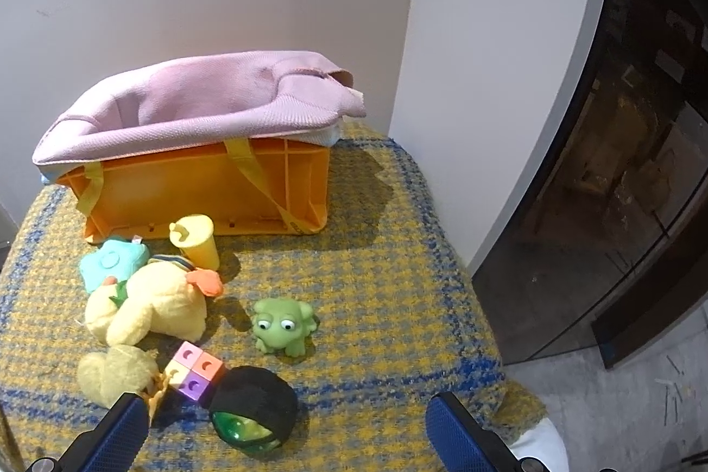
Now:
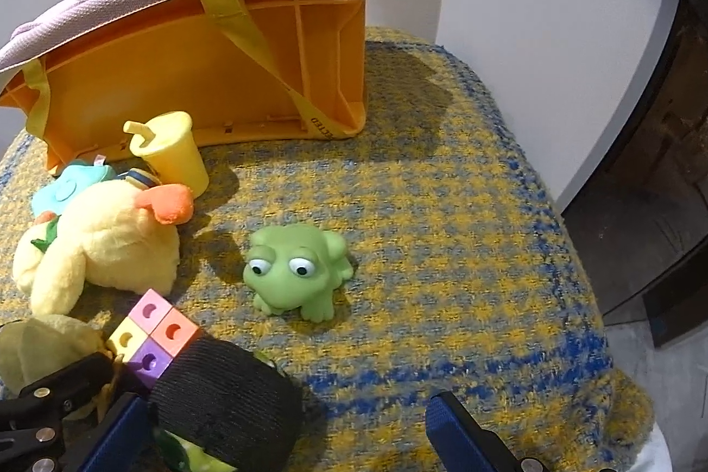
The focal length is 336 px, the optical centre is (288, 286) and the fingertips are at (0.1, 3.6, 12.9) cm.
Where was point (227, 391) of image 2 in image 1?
[269, 393]
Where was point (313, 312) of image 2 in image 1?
[292, 351]
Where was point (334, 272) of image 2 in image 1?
[305, 327]
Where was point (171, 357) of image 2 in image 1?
[208, 381]
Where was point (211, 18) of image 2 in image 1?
[231, 158]
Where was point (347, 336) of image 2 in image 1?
[314, 364]
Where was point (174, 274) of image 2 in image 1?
[204, 327]
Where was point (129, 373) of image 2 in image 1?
[176, 393]
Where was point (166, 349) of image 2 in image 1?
[204, 376]
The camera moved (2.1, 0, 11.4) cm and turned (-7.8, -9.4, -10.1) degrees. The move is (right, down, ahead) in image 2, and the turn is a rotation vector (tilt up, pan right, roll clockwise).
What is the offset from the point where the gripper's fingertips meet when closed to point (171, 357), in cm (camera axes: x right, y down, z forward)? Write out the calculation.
Match in image 1: (208, 381)
Lens distortion: small
Without the rotation = (208, 381) rotated by (7.8, 9.4, 10.1) degrees = (255, 322)
Parallax in x = 255 − 171 = 84 px
Pixels from centre = 255 − 288 = -33 px
Depth = (focal length × move right − pixels from centre × move ahead) ÷ parallax = (336 × 2.1 − (-33) × 11.4) ÷ 84 = (705.6 − (-376.2)) ÷ 84 = 1081.8 ÷ 84 = 12.9 cm
Right of the camera ≈ -4.8 cm
Down from the camera ≈ 2.9 cm
Offset = (right, down, depth) − fingertips = (-4.8, 2.9, 12.9) − (0.1, 3.6, 12.9) = (-4.9, -0.7, 0.0) cm
Would closing now pinch that exact spot? maybe
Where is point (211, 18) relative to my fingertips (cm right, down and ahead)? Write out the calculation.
Match in image 1: (231, 158)
Lens distortion: too large to triangulate
Estimated depth ≈ 13.0 cm
Right of the camera ≈ -4.0 cm
Down from the camera ≈ -14.0 cm
Offset = (right, down, depth) − fingertips = (-4.0, -14.0, 13.0) − (0.1, 3.6, 12.9) = (-4.1, -17.6, 0.1) cm
Would closing now pinch that exact spot? no
